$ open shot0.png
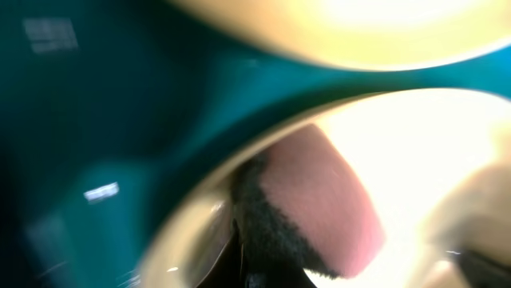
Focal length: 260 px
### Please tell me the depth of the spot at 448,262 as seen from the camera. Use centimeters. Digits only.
15.8

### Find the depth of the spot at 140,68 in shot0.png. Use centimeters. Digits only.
8.0

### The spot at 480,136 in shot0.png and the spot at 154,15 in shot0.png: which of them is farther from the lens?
spot at 480,136 in shot0.png

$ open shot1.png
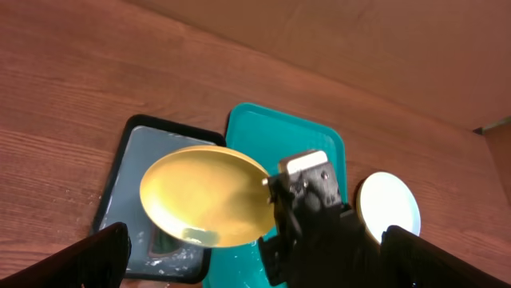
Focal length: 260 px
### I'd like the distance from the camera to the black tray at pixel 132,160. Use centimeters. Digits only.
47.4

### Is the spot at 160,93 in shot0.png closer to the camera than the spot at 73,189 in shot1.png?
yes

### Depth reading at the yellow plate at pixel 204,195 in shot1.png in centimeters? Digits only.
35.1

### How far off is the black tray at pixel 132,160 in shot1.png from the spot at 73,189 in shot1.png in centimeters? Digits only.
10.0

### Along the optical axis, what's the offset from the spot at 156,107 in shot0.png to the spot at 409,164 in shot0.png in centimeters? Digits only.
3.2

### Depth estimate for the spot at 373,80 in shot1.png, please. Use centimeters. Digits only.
76.3

